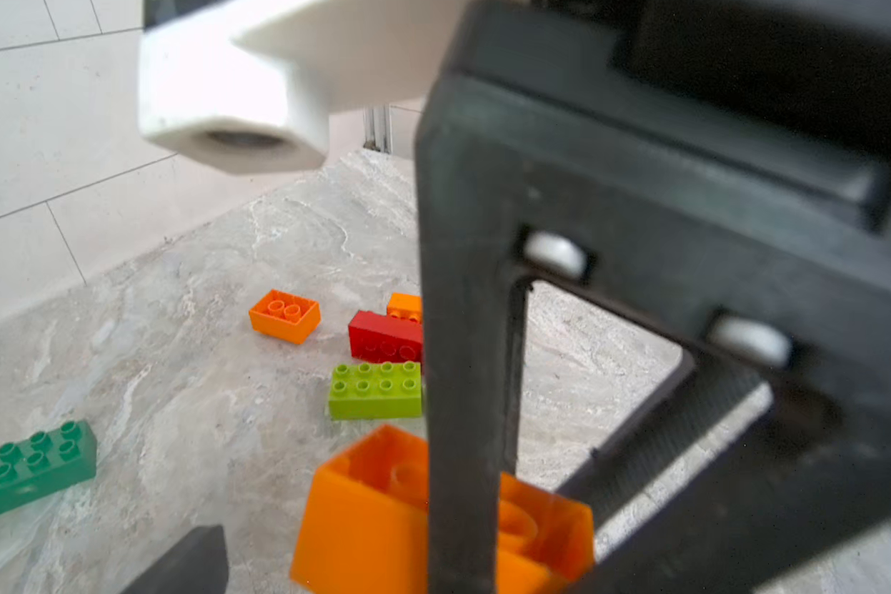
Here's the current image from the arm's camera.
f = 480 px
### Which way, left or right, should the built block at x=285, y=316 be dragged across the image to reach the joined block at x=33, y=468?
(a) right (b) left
(b) left

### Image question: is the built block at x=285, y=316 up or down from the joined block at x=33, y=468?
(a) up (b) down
(a) up

